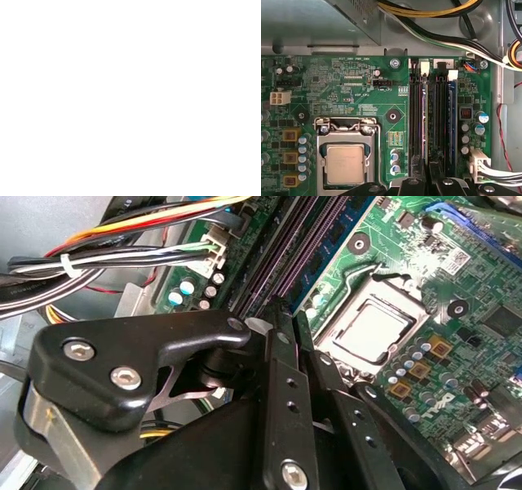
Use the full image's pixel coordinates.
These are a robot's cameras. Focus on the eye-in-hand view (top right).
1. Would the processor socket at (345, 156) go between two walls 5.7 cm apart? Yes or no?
Yes
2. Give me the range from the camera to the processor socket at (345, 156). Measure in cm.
Roughly 18.8 cm
